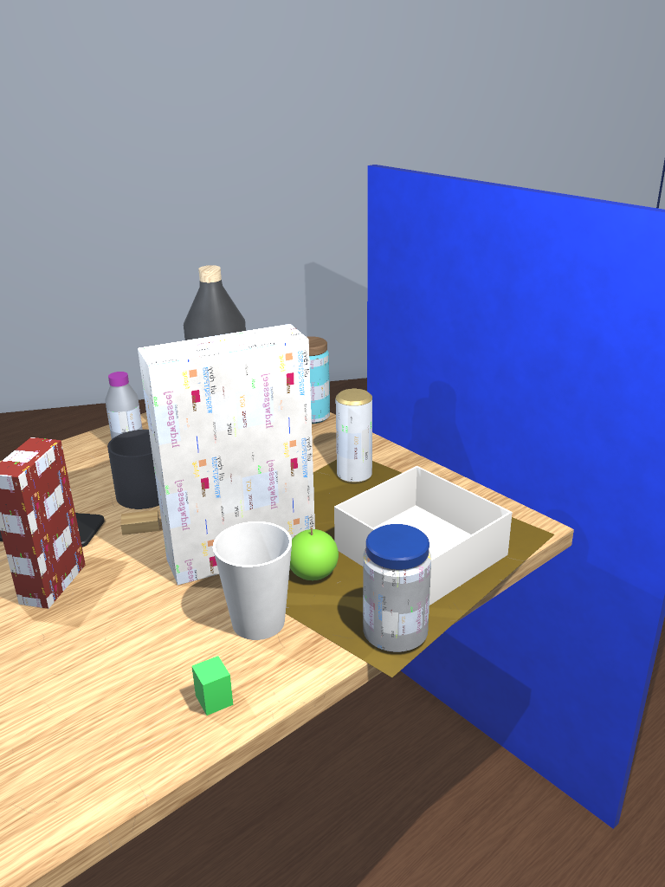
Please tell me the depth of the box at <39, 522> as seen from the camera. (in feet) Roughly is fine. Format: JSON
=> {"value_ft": 3}
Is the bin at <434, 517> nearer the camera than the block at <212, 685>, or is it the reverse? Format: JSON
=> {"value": "block"}
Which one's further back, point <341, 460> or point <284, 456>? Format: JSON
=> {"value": "point <341, 460>"}
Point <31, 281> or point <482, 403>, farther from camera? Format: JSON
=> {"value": "point <31, 281>"}
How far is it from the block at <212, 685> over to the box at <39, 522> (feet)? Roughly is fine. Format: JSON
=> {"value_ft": 1}
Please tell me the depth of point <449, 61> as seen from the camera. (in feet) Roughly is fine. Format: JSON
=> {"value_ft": 11}
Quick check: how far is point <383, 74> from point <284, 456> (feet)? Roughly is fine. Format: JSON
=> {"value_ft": 9}
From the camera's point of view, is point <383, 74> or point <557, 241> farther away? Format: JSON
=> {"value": "point <383, 74>"}
